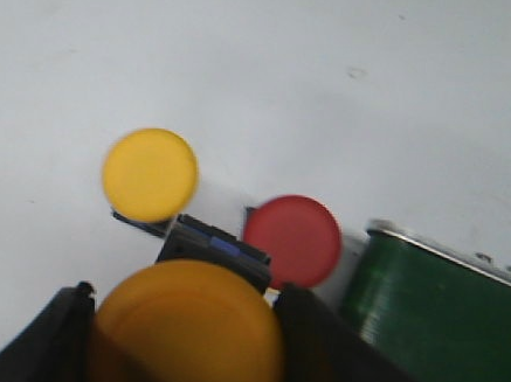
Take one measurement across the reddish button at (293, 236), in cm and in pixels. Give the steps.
Real size ~ 3.6 cm
Opposite edges: (271, 199), (320, 280)
Size in the image = sqrt((320 - 271)**2 + (280 - 199)**2) = 95 px
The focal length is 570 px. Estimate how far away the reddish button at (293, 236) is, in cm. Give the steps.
Distance = focal length * real size / size in the image = 570 * 3.6 / 95 = 21.6 cm
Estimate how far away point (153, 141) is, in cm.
22.3
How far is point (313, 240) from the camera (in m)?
0.22
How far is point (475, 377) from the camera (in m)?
0.22
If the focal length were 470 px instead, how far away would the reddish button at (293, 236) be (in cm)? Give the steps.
Distance = focal length * real size / size in the image = 470 * 3.6 / 95 = 17.8 cm
